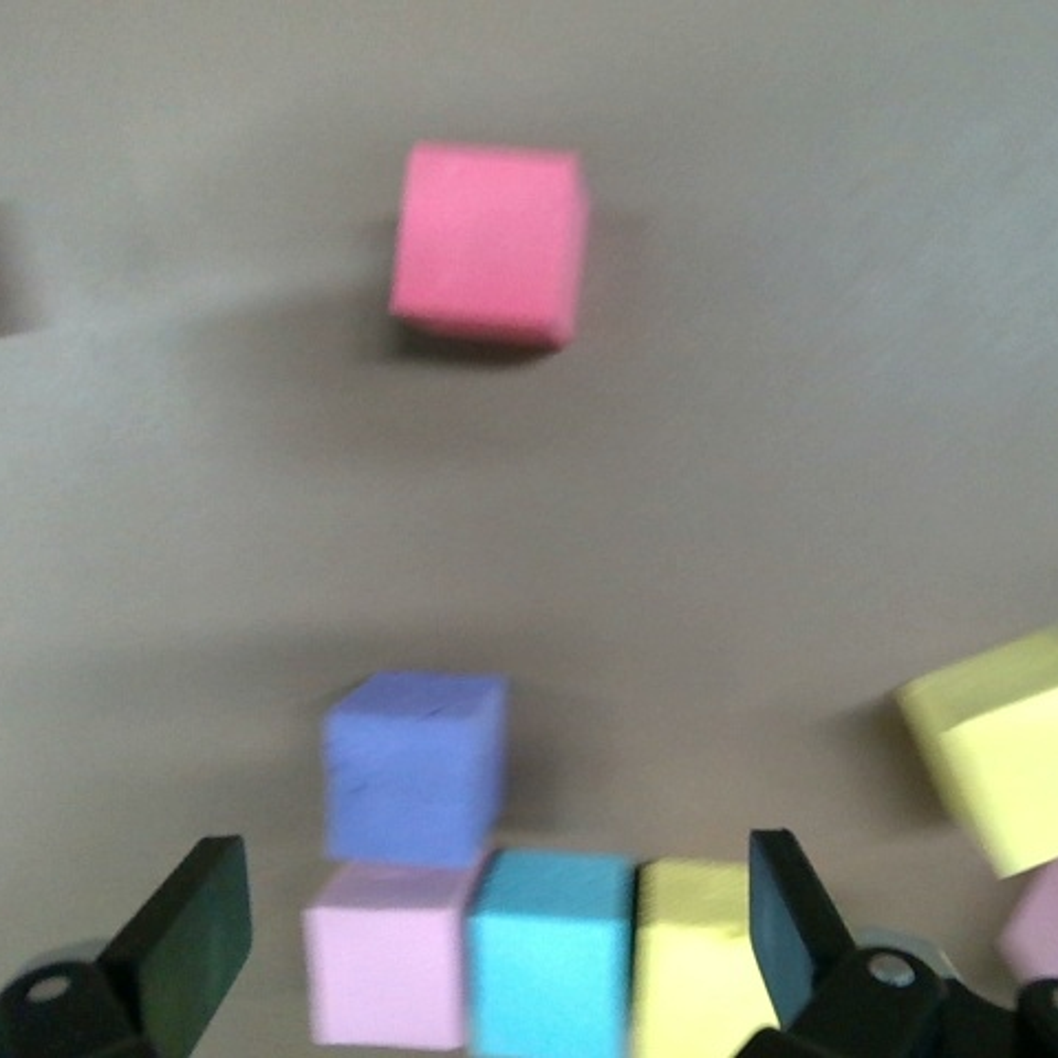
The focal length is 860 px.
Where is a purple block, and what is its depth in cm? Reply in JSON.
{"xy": [384, 931], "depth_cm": 34.1}
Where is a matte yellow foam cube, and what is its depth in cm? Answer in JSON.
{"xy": [1041, 732], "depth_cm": 30.4}
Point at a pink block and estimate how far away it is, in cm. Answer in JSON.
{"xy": [492, 232], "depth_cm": 31.0}
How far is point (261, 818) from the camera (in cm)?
41.2
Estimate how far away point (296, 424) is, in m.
0.389
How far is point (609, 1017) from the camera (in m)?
0.336
